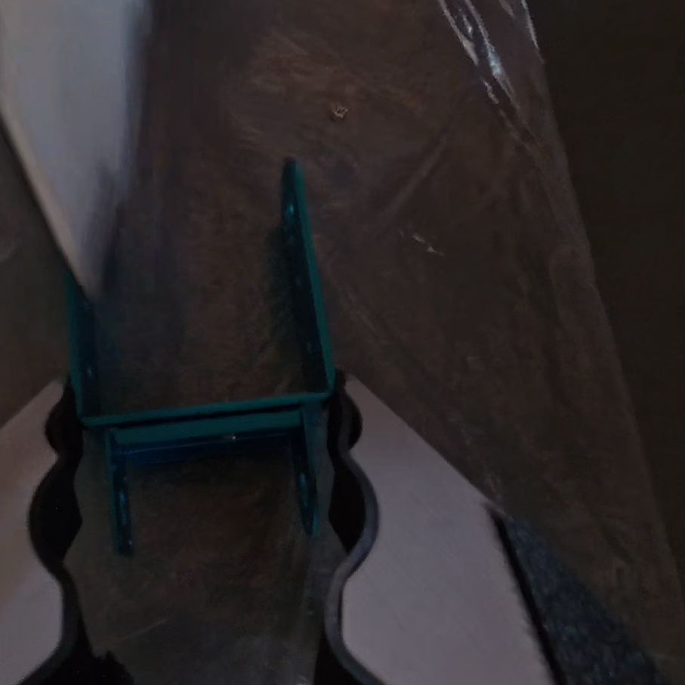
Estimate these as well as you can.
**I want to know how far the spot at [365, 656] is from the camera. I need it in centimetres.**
6.8 centimeters

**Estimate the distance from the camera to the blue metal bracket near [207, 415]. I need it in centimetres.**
12.6 centimeters

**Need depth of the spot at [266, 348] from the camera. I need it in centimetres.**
16.0 centimeters

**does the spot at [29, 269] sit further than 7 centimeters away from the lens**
Yes

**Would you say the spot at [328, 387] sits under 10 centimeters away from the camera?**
No

